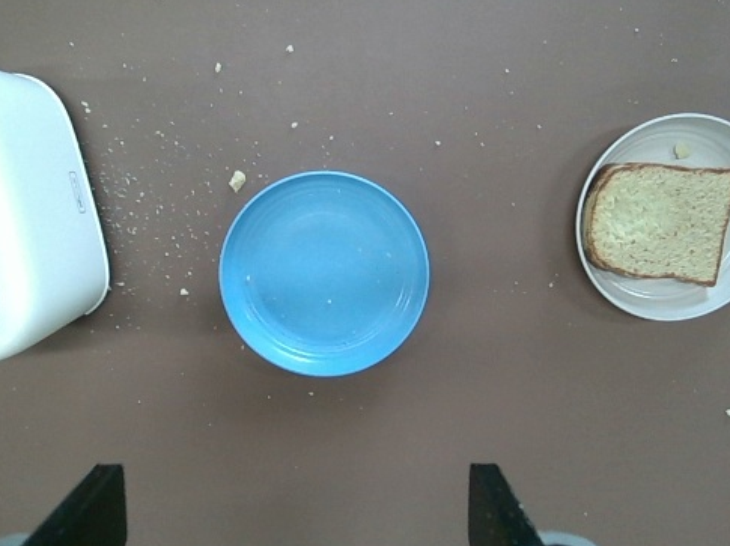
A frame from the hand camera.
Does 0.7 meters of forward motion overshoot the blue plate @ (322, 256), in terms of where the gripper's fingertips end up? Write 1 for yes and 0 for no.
1
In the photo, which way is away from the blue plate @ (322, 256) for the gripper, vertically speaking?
down
